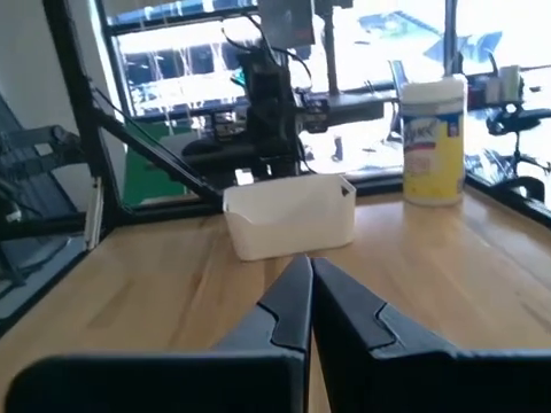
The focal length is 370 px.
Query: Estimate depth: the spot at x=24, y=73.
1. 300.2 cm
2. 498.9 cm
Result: 1
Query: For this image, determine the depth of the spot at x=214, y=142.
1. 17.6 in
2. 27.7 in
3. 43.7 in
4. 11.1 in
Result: 3
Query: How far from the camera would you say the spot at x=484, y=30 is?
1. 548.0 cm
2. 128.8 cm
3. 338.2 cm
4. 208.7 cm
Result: 3
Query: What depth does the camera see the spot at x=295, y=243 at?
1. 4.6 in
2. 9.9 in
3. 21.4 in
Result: 3
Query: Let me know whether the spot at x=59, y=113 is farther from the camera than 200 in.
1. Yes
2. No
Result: 2
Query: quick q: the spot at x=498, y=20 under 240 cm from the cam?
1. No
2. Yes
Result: 1
